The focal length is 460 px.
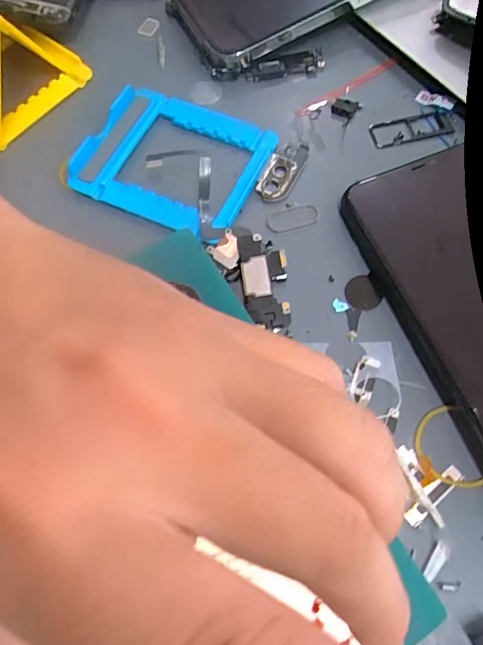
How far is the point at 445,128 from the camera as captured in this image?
9.02 inches

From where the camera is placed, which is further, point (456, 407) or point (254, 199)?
point (254, 199)

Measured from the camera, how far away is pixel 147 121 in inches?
9.18

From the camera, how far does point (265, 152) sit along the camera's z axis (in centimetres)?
22.5

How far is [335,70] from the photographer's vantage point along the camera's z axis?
0.25m

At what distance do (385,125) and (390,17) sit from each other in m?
0.07

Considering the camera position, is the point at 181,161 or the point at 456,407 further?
the point at 181,161

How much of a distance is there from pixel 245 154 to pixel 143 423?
0.18 meters

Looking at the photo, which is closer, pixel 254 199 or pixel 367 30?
pixel 254 199

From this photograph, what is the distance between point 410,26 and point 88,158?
183mm

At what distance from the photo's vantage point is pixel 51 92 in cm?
24.6

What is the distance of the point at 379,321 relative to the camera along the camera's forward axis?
0.639 ft

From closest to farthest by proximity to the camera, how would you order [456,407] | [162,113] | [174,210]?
[456,407] → [174,210] → [162,113]

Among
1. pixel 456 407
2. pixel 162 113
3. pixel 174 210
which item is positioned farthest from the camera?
pixel 162 113

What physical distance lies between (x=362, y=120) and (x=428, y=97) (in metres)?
0.04

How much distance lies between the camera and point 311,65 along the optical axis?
0.25 meters

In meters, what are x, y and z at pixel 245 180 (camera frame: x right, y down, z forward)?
(0.002, -0.067, 0.219)

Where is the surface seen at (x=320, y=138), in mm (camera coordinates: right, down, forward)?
(40, -92, 233)

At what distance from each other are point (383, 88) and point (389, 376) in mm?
155

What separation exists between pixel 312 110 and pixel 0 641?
0.24 meters

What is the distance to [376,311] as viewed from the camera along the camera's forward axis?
0.20m

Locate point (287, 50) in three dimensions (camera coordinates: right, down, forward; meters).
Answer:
(0.025, -0.146, 0.249)

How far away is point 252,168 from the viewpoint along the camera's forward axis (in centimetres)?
22.1
